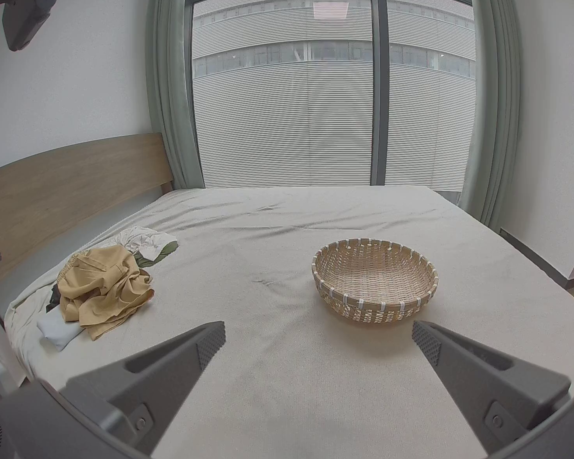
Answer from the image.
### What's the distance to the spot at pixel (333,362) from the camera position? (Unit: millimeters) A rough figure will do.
300 mm or so.

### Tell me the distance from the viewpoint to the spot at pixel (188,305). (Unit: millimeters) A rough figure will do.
The spot at pixel (188,305) sits about 469 mm away.

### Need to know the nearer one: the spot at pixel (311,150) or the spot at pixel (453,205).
The spot at pixel (453,205) is the nearer one.

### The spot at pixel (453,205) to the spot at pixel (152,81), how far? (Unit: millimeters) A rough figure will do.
Around 2215 mm, point to point.

